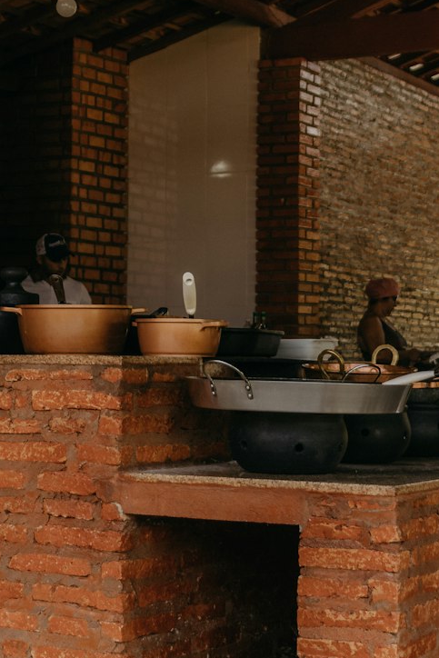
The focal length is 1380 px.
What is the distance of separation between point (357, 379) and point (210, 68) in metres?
6.13

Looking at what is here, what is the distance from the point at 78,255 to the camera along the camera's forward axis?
329 inches

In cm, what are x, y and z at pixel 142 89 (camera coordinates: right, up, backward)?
(-52, 161, -920)

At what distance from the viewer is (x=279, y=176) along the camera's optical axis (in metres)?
9.36

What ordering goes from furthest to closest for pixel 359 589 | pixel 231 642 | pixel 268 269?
1. pixel 268 269
2. pixel 231 642
3. pixel 359 589

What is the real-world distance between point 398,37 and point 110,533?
620 cm

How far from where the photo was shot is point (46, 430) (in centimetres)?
354

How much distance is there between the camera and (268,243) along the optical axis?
30.7ft

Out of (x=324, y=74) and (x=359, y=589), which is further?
(x=324, y=74)

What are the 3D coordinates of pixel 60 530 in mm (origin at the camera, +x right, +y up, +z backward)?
(-400, -505, -3511)

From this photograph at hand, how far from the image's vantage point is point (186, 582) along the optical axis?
368 centimetres

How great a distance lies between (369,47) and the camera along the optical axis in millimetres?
9121

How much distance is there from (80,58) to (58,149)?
60cm

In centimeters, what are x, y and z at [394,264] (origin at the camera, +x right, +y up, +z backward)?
(142, 53, -1110)

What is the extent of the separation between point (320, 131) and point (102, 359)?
647cm

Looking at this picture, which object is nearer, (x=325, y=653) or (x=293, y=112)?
(x=325, y=653)

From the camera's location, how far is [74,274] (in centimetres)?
830

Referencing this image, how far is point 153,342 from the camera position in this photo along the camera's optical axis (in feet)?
12.4

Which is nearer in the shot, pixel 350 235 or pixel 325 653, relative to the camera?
pixel 325 653

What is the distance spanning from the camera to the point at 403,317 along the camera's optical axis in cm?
1133

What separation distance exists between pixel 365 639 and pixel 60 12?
262cm

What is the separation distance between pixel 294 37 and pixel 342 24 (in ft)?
1.10

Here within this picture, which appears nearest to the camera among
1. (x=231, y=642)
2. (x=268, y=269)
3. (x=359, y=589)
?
(x=359, y=589)
